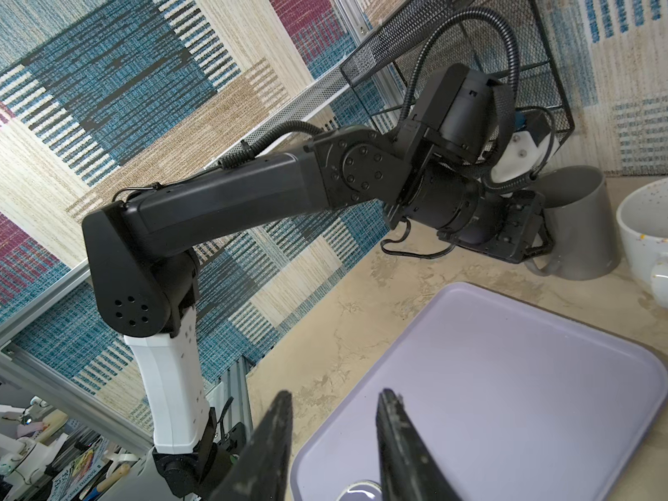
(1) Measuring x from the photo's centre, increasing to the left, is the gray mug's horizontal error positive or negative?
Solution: negative
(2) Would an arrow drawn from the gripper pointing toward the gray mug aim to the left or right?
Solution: right
